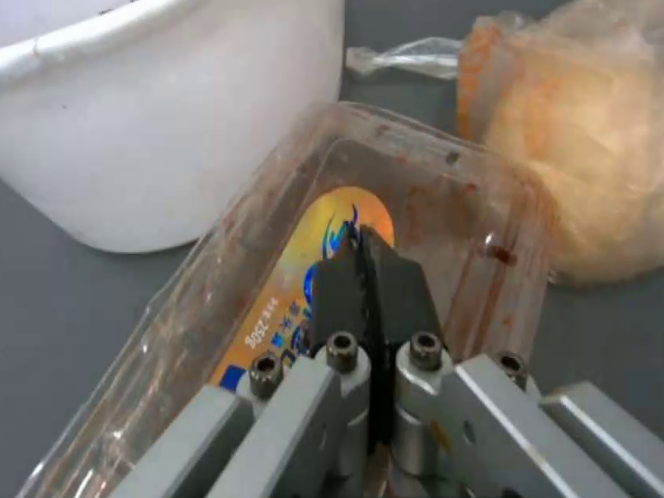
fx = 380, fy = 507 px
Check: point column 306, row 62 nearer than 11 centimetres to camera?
no

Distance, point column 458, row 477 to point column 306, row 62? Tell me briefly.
Estimated: 15.1 centimetres.

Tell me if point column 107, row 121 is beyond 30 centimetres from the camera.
no

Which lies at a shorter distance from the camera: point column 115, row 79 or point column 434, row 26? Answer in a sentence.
The closer one is point column 115, row 79.

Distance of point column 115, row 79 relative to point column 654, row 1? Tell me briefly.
~17.6 centimetres

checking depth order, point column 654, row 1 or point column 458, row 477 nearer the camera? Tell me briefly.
Going with point column 458, row 477.

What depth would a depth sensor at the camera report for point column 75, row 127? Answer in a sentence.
It's about 12.9 centimetres away.

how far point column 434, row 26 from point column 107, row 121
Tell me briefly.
Around 20.6 centimetres, point to point.

